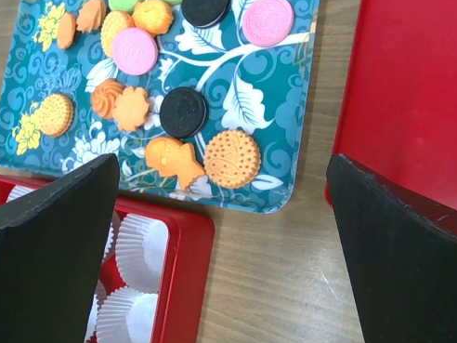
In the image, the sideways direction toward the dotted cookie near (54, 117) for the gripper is left.
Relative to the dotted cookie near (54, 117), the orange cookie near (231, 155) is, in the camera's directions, 19 centimeters to the right, 4 centimeters down and 10 centimeters back.
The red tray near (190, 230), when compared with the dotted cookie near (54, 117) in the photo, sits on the right.
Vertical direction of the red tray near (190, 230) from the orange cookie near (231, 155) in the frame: down
